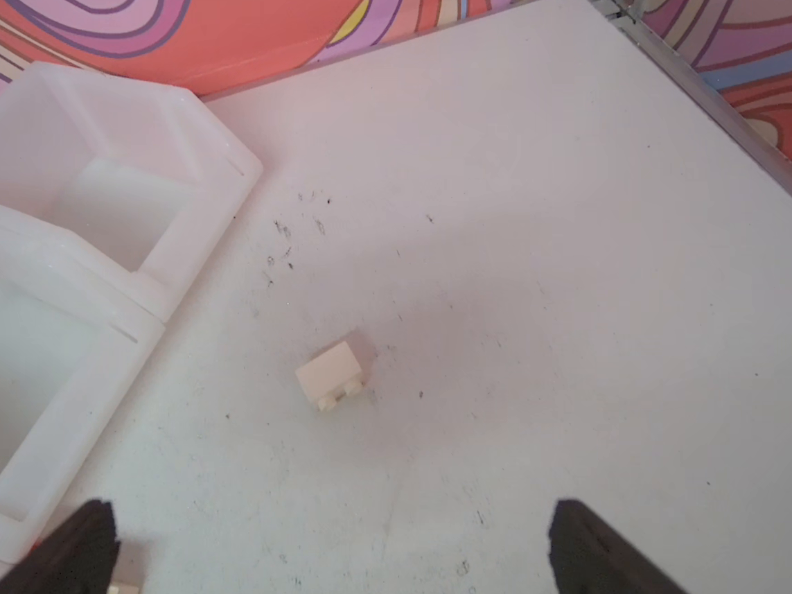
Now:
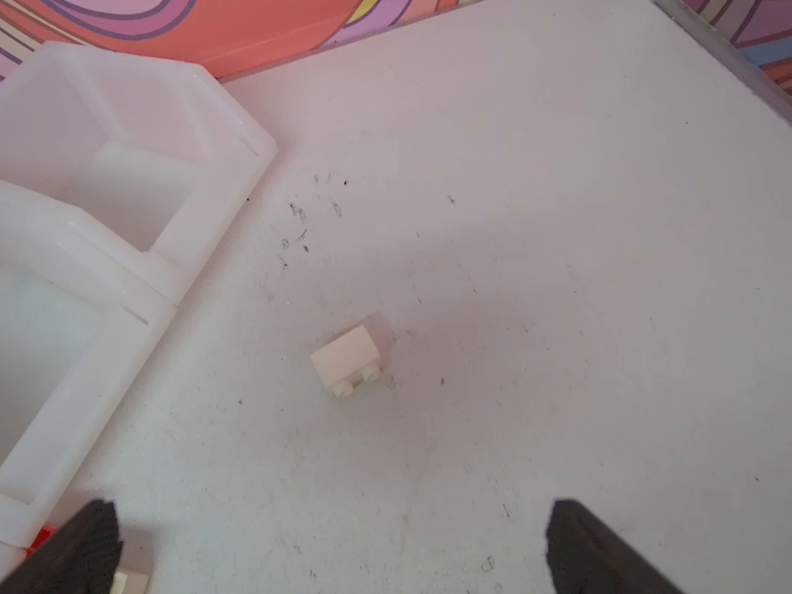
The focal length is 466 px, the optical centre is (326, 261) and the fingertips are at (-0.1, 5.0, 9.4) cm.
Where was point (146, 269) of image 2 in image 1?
[135, 289]
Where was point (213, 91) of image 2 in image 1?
[200, 115]
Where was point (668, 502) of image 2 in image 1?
[631, 505]
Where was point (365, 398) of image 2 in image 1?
[348, 411]
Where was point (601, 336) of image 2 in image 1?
[569, 349]
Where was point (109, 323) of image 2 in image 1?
[99, 341]
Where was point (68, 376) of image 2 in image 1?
[58, 394]
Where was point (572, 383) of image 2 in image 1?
[542, 395]
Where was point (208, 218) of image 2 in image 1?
[195, 238]
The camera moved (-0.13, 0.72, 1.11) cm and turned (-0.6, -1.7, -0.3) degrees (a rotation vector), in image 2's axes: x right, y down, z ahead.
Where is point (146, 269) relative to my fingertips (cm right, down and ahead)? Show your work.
Same point in image 1: (135, 289)
Lens distortion: small, but non-square pixels can throw off triangulation
Depth ≈ 24.4 cm
Right of the camera = (x - centre x) × depth / focal length = (146 - 326) × 24.4 / 466 = -9.4 cm
Down from the camera = (y - centre y) × depth / focal length = (269 - 261) × 24.4 / 466 = 0.4 cm
Offset = (right, down, depth) - fingertips = (-9.4, 0.4, 24.4) - (-0.1, 5.0, 9.4) = (-9.3, -4.6, 15.0) cm
Is that point where the fingertips would close? no
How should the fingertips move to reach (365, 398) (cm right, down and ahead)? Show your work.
Same point in image 1: (348, 411)
Lens distortion: small
Corrected for the turn = (348, 411) rotated by (0.6, 1.7, 0.3) degrees = (361, 406)
Disparity in y = 406 - 398 = 8 px, too small to triangulate
Depth ≈ 24.2 cm
Right of the camera ≈ 2.1 cm
Down from the camera ≈ 6.7 cm
Offset = (right, down, depth) - fingertips = (2.1, 6.7, 24.2) - (-0.1, 5.0, 9.4) = (2.2, 1.7, 14.8) cm
Is that point where the fingertips would close? no
